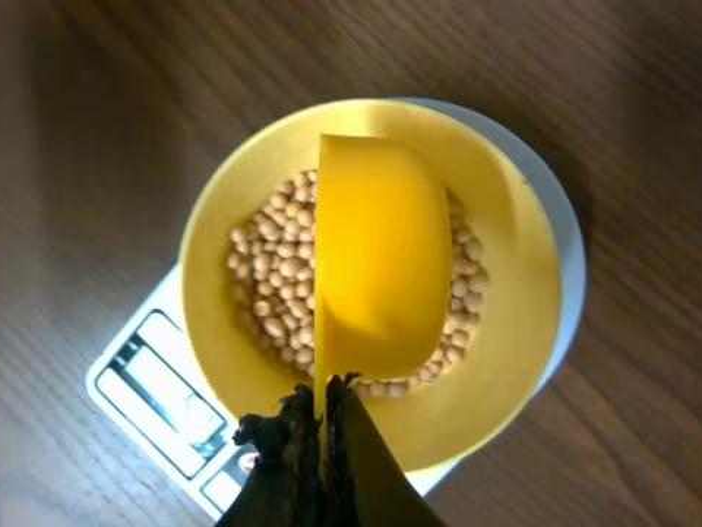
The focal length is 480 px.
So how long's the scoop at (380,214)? My estimate is 0.055 meters.
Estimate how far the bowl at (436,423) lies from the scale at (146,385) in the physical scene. Looks like 0.136 meters.
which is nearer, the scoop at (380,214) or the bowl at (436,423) I'd say the scoop.
